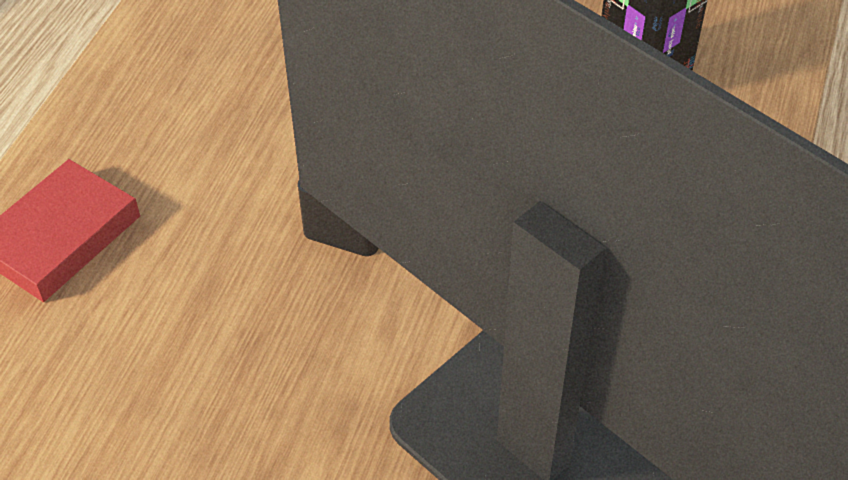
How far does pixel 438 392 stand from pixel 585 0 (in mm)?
528

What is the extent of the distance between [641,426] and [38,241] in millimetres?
562

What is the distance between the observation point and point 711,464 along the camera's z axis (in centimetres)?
84.9

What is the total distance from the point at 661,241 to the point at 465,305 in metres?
0.259

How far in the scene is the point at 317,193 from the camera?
105.8 centimetres

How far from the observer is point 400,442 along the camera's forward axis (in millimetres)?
1014

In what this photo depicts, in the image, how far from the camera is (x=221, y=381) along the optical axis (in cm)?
106.1

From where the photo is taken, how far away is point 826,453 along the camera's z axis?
748mm

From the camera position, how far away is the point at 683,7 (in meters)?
1.188

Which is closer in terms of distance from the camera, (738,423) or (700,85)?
(700,85)

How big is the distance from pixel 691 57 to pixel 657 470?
457 mm

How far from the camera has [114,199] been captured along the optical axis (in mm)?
1155

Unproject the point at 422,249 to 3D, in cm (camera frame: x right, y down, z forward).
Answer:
(-0.1, 0.7, 97.7)

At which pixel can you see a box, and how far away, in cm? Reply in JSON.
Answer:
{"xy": [61, 228], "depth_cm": 113.4}

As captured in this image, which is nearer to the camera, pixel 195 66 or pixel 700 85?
pixel 700 85

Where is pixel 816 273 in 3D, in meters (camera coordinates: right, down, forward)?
(0.205, 0.018, 0.665)

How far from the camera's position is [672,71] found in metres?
0.657
